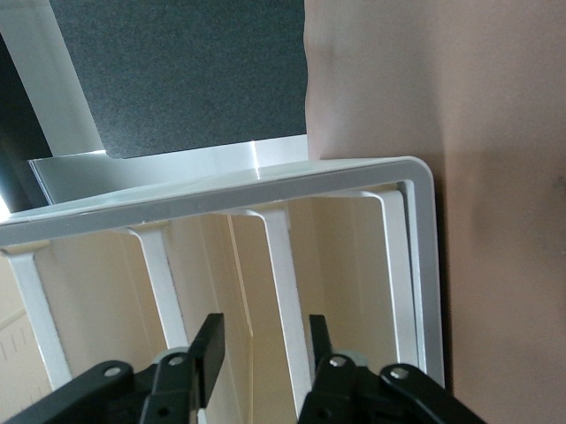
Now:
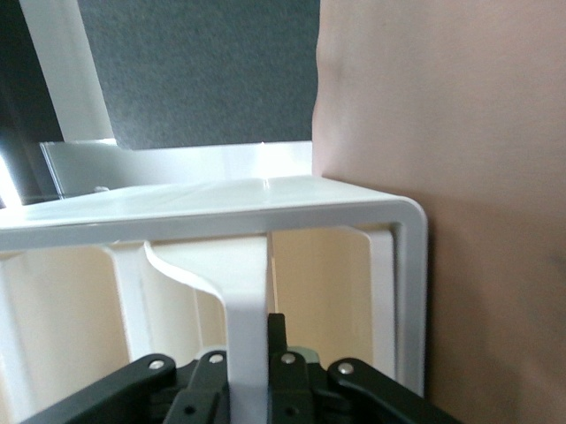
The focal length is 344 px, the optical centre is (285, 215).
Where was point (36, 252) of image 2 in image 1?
[62, 242]
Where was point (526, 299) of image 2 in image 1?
[535, 228]
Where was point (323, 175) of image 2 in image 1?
[321, 157]
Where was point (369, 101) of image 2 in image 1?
[364, 76]
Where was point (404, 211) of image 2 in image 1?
[411, 169]
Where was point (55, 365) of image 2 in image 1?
[89, 350]
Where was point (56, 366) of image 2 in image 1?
[90, 351]
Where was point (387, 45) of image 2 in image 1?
[379, 19]
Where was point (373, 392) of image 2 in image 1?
on the gripper
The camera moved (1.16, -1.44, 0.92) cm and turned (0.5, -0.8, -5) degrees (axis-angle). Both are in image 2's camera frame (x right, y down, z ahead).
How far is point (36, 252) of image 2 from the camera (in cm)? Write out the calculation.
Same point in image 1: (62, 242)
Lens distortion: small
With the camera's turn undone = (62, 242) rotated by (-0.5, 0.8, 5) degrees = (67, 226)
Parallax in x = 67 - 36 = 31 px
Pixels from centre = 67 - 285 = -218 px
Depth = (focal length * move right - pixels from centre * move ahead) / parallax = (344 * 1.16 - (-218) * 0.92) / 31 = (399.04 - (-200.56)) / 31 = 599.6 / 31 = 19.3 cm
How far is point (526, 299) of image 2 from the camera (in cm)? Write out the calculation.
Same point in image 1: (535, 228)
Lens distortion: small
With the camera's turn undone = (535, 228) rotated by (-0.5, 0.8, 5) degrees = (540, 253)
Parallax in y = 253 - 299 = -46 px
Pixels from centre = 253 - 215 = 38 px
Depth = (focal length * move down - pixels from centre * move ahead) / parallax = (344 * (-1.44) - 38 * 0.92) / (-46) = (-495.36 - 34.96) / (-46) = -530.32 / (-46) = 11.5 cm
